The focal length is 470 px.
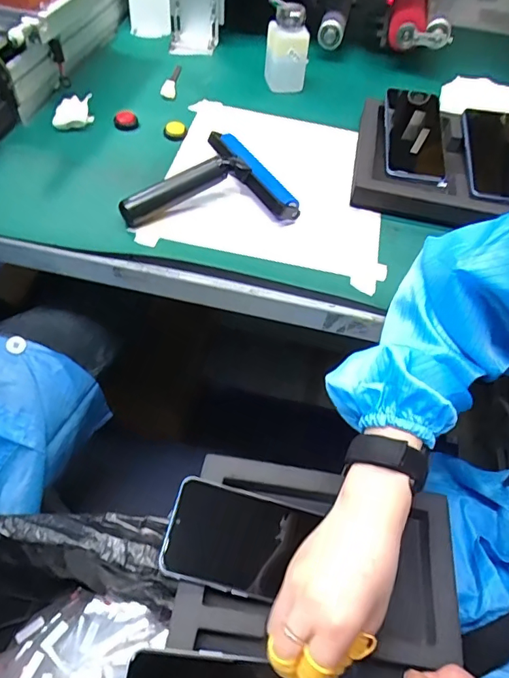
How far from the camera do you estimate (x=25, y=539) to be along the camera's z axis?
16.95 inches

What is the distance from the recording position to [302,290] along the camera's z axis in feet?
1.563

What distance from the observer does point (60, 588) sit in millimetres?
531

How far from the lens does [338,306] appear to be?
0.477 meters

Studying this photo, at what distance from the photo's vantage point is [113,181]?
57.8 cm

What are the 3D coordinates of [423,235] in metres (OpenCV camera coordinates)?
(0.201, -0.123, 0.561)

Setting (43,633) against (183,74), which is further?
(183,74)

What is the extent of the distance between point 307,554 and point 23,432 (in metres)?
0.365

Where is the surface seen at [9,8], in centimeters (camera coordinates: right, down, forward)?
(-28.2, -38.1, 55.6)

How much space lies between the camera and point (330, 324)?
1.630 feet

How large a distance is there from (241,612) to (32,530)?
0.213 m

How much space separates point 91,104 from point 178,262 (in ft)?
1.129

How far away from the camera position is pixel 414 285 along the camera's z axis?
38.3 cm

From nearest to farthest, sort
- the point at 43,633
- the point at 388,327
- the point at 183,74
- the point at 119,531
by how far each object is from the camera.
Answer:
the point at 388,327 < the point at 119,531 < the point at 43,633 < the point at 183,74

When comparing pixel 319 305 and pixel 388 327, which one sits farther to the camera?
pixel 319 305

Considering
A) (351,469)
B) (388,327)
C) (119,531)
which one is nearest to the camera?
(351,469)

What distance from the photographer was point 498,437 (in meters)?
1.105

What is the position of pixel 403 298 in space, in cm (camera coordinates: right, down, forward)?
(12.5, -3.3, 39.1)

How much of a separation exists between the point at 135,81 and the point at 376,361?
2.026 feet

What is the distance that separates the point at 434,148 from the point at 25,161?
780mm

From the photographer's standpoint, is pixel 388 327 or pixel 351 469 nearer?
pixel 351 469

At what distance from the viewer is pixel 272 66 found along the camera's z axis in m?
0.786

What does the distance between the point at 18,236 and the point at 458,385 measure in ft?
1.512
